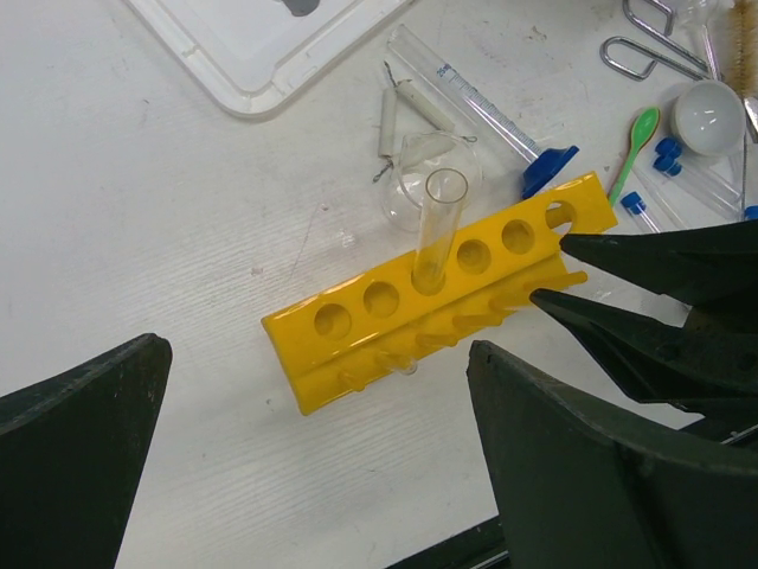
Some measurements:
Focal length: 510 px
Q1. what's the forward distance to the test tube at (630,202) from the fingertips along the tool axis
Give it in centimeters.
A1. That'd be 24.4cm.

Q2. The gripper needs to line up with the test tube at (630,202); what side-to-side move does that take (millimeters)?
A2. My estimate is 248mm to the right.

